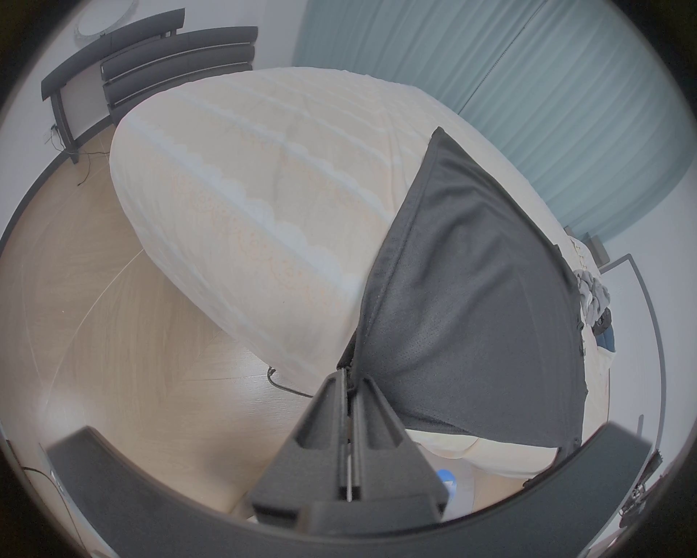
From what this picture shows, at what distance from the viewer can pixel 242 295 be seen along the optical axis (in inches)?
4.45

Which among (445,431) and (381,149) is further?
(381,149)

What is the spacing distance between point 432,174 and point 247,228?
0.216m

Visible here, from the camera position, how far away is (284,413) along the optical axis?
42.1 cm

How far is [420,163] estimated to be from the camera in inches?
8.67

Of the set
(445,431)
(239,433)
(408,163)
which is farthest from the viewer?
(239,433)

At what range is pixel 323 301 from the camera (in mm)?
112

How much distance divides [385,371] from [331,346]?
3.8 cm

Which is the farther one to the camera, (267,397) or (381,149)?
(267,397)

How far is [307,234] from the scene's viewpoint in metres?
0.121

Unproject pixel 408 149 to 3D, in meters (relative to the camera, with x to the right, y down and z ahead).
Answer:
(0.086, -0.184, 0.228)

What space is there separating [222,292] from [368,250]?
0.357 ft

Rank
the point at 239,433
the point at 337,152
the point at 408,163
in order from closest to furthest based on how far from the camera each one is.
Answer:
the point at 337,152, the point at 408,163, the point at 239,433

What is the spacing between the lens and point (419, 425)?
0.107 meters

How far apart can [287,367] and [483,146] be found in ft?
3.061

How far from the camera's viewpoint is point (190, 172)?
0.358ft

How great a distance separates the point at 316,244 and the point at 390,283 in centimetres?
5.5

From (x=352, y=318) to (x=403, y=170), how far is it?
178 mm

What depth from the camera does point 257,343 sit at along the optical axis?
0.444ft

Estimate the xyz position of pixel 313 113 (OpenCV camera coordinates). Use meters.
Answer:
(-0.046, -0.216, 0.194)

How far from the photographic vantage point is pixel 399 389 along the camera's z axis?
10.8cm

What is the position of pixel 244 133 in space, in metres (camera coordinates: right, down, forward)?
(-0.100, -0.140, 0.139)

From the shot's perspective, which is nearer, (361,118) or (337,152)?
(337,152)
